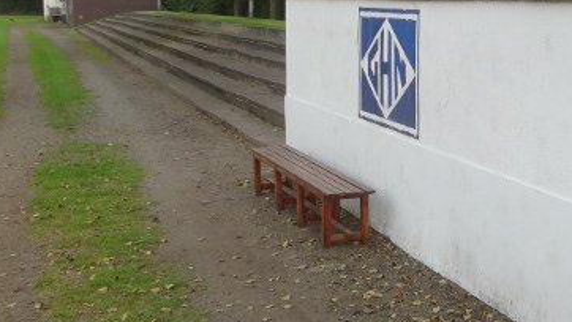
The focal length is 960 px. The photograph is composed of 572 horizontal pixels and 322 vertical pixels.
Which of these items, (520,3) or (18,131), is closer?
(520,3)

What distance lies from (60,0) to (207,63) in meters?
44.8

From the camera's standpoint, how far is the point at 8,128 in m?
14.4

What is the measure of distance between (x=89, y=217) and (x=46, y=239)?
0.70 m

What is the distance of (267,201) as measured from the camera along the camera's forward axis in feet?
29.6

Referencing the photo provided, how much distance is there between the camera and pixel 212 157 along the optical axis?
11.5m

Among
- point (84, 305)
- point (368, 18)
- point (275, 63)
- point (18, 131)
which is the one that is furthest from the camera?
point (275, 63)

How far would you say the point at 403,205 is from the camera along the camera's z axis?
22.9 feet

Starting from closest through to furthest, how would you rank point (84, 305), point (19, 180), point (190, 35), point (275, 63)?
point (84, 305) → point (19, 180) → point (275, 63) → point (190, 35)

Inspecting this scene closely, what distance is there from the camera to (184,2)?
4874 cm

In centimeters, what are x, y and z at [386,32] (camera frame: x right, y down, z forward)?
(75, -97, 717)

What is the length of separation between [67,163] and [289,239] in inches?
172

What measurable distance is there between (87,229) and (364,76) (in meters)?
2.52

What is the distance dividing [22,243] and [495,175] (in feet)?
13.0

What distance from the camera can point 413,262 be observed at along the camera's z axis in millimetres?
6704

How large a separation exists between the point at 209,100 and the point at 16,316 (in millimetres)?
10416

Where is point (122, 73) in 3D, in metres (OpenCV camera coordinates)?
(-3.72, -2.05, 23.19)

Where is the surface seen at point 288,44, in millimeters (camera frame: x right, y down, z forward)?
(32, -1193, 9963)

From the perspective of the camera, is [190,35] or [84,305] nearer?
[84,305]

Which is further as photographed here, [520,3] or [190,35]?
[190,35]

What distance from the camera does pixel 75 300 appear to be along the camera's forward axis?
6.26m

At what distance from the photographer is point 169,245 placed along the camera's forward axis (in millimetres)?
7576

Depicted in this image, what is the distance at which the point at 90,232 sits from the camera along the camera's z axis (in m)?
7.98
